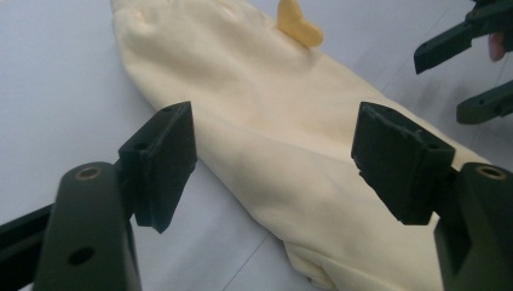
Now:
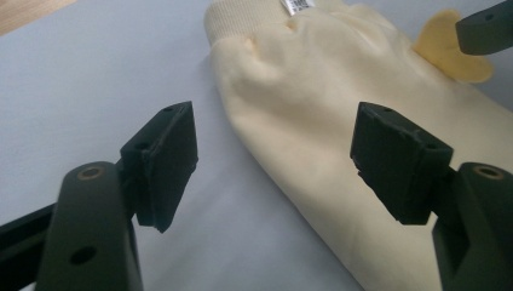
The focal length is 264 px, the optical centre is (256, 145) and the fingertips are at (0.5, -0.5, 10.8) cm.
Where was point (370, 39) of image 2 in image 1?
[230, 12]
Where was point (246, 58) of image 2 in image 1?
[134, 22]
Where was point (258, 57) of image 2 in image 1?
[144, 22]
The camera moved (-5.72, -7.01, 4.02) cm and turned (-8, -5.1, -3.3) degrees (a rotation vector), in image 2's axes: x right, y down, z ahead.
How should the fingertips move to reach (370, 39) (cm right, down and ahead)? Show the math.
Same point in image 1: (230, 12)
Lens distortion: small
Without the rotation = (230, 12) rotated by (8, 5.1, 3.3) degrees = (262, -38)
Disparity in x = 262 − 370 = -108 px
Pixels from centre = 262 − 256 = 6 px
Depth = (focal length × move right − pixels from centre × move ahead) ÷ disparity = (264 × (-5.72) − 6 × 4.02) ÷ (-108) = (-1510.08 − 24.12) ÷ (-108) = -1534.2 ÷ (-108) = 14.2 cm
Right of the camera = (x − centre x) × depth ÷ focal length = (370 − 256) × 14.2 ÷ 264 = 6.1 cm
Down from the camera = (y − centre y) × depth ÷ focal length = (39 − 145) × 14.2 ÷ 264 = -5.7 cm
Offset = (right, down, depth) − fingertips = (6.1, -5.7, 14.2) − (0.5, -0.5, 10.8) = (5.6, -5.2, 3.4) cm
If I closed now, would that point be between the fingertips? no
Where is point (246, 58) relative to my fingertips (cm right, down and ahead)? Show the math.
Same point in image 1: (134, 22)
Lens distortion: small
Without the rotation = (134, 22) rotated by (8, 5.1, 3.3) degrees = (162, -27)
Disparity in y = -27 − 58 = -85 px
Pixels from centre = -27 − 145 = -172 px
Depth = (focal length × move down − pixels from centre × move ahead) ÷ disparity = (264 × (-7.01) − (-172) × 4.02) ÷ (-85) = (-1850.64 − (-691.44)) ÷ (-85) = -1159.2 ÷ (-85) = 13.6 cm
Right of the camera = (x − centre x) × depth ÷ focal length = (246 − 256) × 13.6 ÷ 264 = -0.5 cm
Down from the camera = (y − centre y) × depth ÷ focal length = (58 − 145) × 13.6 ÷ 264 = -4.5 cm
Offset = (right, down, depth) − fingertips = (-0.5, -4.5, 13.6) − (0.5, -0.5, 10.8) = (-1.0, -4.0, 2.8) cm
If I closed now, would that point be between the fingertips? no
